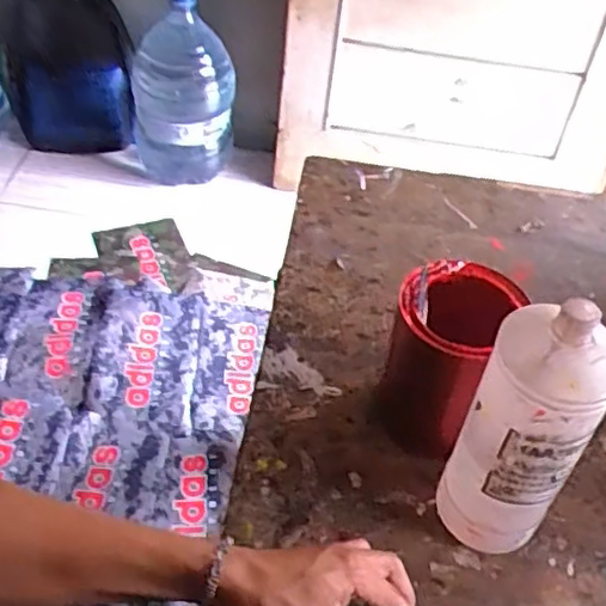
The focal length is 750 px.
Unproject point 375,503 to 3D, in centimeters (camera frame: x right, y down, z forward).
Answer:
(6.0, 16.7, 62.2)

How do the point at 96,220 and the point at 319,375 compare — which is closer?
the point at 319,375

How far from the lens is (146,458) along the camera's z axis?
1315 mm

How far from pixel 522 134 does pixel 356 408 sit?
134.0cm

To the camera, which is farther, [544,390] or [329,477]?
[329,477]

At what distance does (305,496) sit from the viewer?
615 mm

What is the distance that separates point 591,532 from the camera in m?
0.614

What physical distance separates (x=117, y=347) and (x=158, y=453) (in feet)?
0.828

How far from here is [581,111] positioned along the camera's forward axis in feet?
5.753

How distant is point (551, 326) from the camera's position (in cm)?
47.3

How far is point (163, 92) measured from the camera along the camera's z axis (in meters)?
1.710

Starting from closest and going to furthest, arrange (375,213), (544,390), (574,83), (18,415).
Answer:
1. (544,390)
2. (375,213)
3. (18,415)
4. (574,83)

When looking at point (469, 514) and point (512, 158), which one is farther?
point (512, 158)

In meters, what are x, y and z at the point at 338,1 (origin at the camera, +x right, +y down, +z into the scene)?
(0.077, -0.646, 1.617)

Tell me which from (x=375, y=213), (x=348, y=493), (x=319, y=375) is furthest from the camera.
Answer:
(x=375, y=213)

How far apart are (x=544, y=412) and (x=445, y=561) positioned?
0.599ft

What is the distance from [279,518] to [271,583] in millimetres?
143

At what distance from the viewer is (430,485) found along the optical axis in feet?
2.063

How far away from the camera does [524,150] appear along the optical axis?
1.842m

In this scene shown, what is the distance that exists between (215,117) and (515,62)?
27.08 inches

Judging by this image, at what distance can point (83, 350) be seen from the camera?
56.85 inches

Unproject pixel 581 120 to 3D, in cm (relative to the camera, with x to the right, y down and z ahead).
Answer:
(66.1, -43.4, 177.2)

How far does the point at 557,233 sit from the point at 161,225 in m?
1.079
